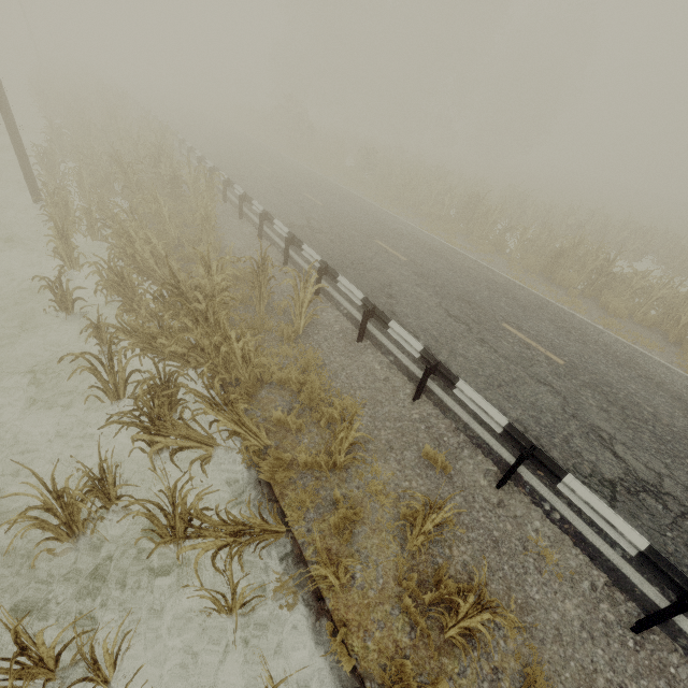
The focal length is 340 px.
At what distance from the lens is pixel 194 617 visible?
412cm

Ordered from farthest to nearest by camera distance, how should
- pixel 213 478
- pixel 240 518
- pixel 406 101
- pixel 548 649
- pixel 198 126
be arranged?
pixel 406 101
pixel 198 126
pixel 213 478
pixel 240 518
pixel 548 649

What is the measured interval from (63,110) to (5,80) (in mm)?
26011

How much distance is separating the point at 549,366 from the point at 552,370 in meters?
0.16

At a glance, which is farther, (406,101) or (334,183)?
(406,101)

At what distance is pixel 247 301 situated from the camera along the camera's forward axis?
8.30 meters

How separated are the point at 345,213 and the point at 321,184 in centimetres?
513

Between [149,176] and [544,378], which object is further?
[149,176]

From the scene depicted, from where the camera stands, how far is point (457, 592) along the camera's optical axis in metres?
4.09

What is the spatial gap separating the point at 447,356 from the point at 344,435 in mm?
4077

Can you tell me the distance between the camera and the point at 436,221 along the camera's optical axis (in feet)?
57.3

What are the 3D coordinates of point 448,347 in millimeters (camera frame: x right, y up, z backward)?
(2434, -87, -7988)

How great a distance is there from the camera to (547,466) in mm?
4871

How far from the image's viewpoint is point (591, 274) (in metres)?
13.2

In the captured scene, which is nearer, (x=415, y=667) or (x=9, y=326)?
(x=415, y=667)

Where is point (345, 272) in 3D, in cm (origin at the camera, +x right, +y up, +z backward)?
(5, 215, -1034)

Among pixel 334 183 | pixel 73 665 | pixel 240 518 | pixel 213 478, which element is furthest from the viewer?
pixel 334 183

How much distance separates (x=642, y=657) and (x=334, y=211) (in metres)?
15.1

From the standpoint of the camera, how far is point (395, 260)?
1165 centimetres

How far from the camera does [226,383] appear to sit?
6398 millimetres

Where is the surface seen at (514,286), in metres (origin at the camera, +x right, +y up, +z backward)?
(5.91, 2.00, -11.94)
